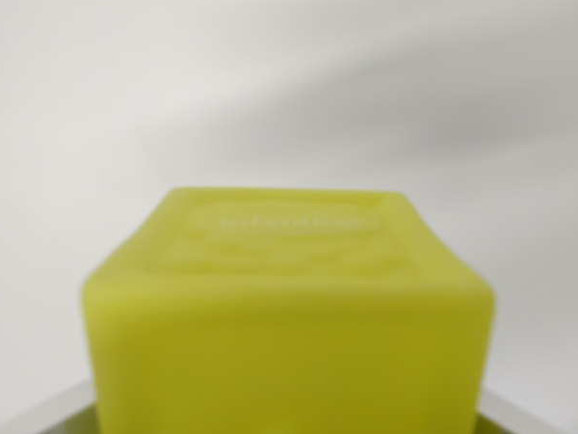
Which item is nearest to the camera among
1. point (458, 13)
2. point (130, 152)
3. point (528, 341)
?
point (458, 13)

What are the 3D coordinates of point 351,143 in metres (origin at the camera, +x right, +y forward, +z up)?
(0.039, 0.304, 0.046)

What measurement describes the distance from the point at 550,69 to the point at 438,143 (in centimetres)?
7.5

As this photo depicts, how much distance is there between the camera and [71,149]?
307 mm

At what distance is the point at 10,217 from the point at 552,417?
399 millimetres

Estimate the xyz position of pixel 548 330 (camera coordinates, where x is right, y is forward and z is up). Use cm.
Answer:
(17.7, 33.5, -7.7)

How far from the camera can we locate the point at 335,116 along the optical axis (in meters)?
0.300

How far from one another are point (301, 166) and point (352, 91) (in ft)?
0.180

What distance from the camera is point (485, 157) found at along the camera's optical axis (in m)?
0.305

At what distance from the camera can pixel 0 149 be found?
1.008 feet

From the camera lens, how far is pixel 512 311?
333 millimetres

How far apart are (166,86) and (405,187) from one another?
16.0 cm

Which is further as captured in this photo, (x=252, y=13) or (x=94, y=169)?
(x=94, y=169)

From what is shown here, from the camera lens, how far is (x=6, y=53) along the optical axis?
11.49 inches

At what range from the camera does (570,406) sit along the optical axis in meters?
0.349

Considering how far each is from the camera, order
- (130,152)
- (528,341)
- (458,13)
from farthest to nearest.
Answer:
(528,341)
(130,152)
(458,13)

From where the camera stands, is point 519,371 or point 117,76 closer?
point 117,76

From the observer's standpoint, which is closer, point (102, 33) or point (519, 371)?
point (102, 33)

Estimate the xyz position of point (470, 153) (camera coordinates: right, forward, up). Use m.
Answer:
(0.113, 0.305, 0.039)

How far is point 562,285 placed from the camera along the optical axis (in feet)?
1.069

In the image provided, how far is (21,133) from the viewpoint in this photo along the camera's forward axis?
0.999 ft

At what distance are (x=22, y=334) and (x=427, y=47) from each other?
0.327 meters

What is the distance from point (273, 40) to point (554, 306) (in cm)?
25.2
